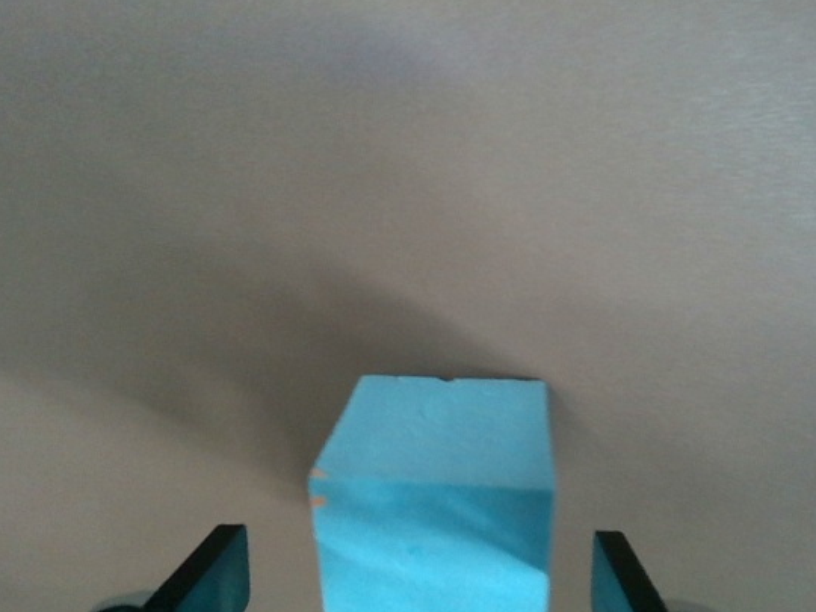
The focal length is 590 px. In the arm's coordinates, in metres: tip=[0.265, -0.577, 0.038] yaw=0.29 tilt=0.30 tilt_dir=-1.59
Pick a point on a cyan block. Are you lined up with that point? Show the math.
Cyan block: pixel (431, 481)
Spot straight below the gripper: (421, 558)
Gap right in the image ≈ 0.006 m
Gap up in the image ≈ 0.038 m
Image right, in the arm's axes = (cos(yaw), sin(yaw)) = (cos(0.29), sin(0.29)) = (0.958, 0.286)
Image up, in the arm's axes = (-sin(yaw), cos(yaw)) = (-0.286, 0.958)
Move = gap right × image right + gap up × image up = 0.006 × (0.958, 0.286) + 0.038 × (-0.286, 0.958) = (-0.005, 0.038) m
Target = tip + move = (0.265, -0.577) + (-0.005, 0.038) = (0.260, -0.539) m
Distance to move = √((-0.005)² + 0.038²) = 0.038 m
Lined up (within 0.02 m)? 0.038 ≥ 0.02, so no
